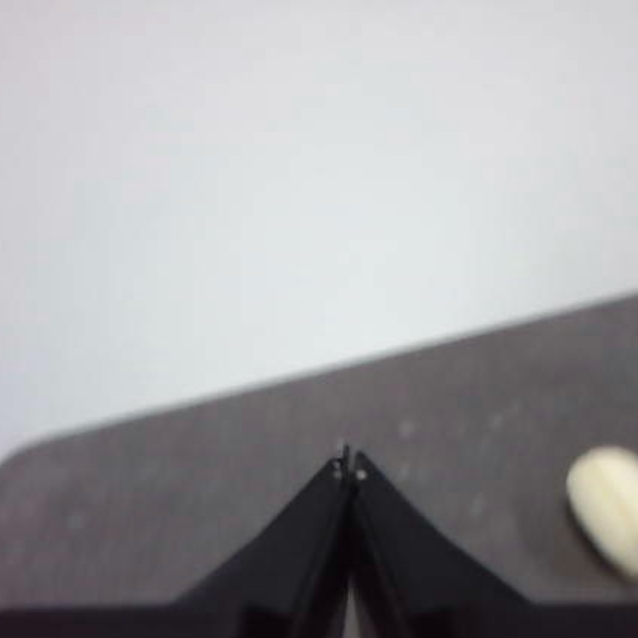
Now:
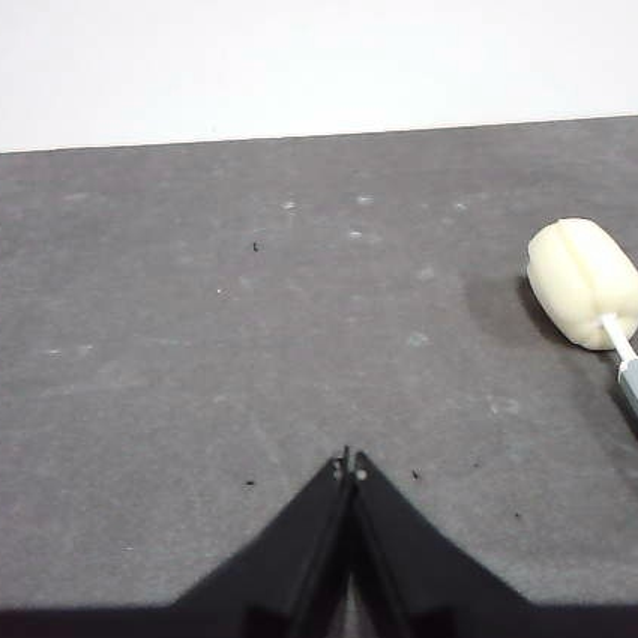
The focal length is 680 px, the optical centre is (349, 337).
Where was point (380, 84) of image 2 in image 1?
[403, 310]
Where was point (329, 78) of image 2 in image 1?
[357, 314]
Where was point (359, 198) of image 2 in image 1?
[402, 427]
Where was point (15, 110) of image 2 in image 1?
[88, 390]
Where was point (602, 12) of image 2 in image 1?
[589, 216]
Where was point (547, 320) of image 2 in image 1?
[600, 550]
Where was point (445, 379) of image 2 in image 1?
hidden
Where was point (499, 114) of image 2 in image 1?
[515, 315]
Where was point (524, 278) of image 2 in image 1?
[569, 506]
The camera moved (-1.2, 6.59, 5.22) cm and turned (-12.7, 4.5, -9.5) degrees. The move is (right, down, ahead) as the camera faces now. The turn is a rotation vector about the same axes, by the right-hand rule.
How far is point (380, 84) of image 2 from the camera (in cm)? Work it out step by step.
In image 1: (403, 310)
Lens distortion: small
Without the rotation = (403, 310) rotated by (12.7, -4.5, 9.5) degrees = (367, 161)
Parallax in y = 161 - 84 = 77 px
Pixels from centre = 161 - 337 = -176 px
Depth = (focal length * move down - pixels from centre * move ahead) / parallax = (680 * 6.59 - (-176) * 5.22) / 77 = (4481.2 - (-918.72)) / 77 = 5399.92 / 77 = 70.1 cm
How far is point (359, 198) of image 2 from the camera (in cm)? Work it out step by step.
In image 1: (402, 427)
Lens distortion: small
Without the rotation = (402, 427) rotated by (12.7, -4.5, 9.5) degrees = (345, 279)
Parallax in y = 279 - 198 = 81 px
Pixels from centre = 279 - 337 = -58 px
Depth = (focal length * move down - pixels from centre * move ahead) / parallax = (680 * 6.59 - (-58) * 5.22) / 81 = (4481.2 - (-302.76)) / 81 = 4783.96 / 81 = 59.1 cm
